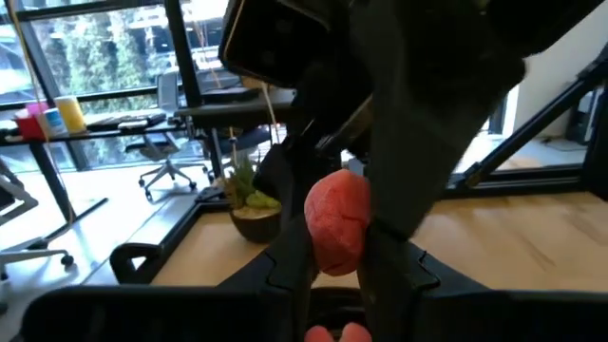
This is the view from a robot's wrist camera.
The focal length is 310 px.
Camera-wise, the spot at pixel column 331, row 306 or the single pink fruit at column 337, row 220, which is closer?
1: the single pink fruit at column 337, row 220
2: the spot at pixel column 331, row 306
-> 1
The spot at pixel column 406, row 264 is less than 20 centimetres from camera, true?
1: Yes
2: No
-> 1
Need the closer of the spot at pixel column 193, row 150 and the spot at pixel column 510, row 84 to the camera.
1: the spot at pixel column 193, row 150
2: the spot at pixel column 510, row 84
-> 2
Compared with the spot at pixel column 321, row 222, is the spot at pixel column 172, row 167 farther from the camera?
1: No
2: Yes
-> 2
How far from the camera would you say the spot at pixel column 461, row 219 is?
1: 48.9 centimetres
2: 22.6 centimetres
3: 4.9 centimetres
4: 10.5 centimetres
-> 1
